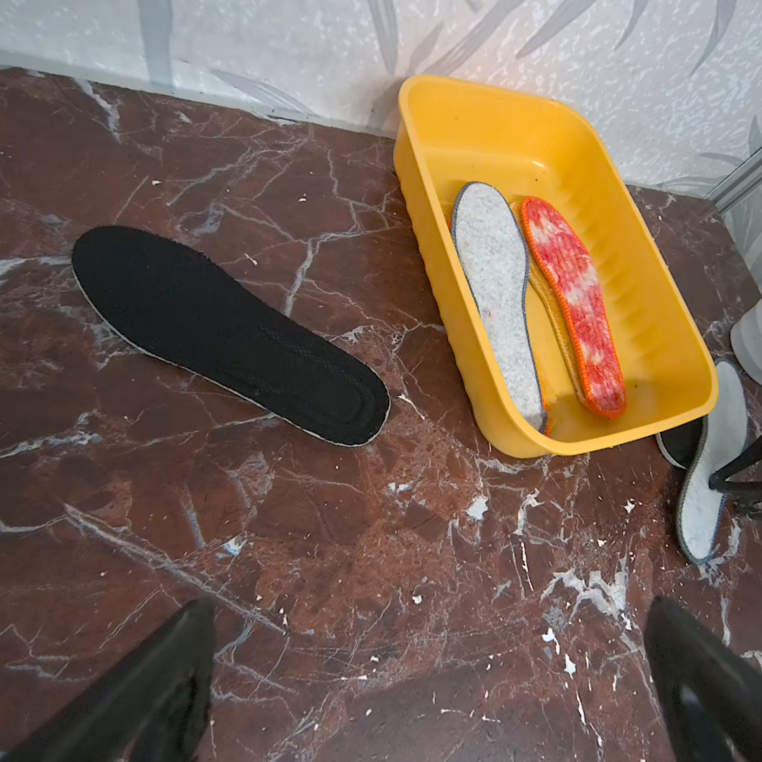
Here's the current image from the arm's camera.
Give the two-axis move, ignoring depth, that centers the gripper on the black insole @ (162,294). In m, please. Just the number. Use signs: + is left and up. Answer: (+0.187, +0.003)
Quick check: fingertips to the black insole @ (162,294), along the approach axis, how far? In m, please. Just the number. Answer: 0.226
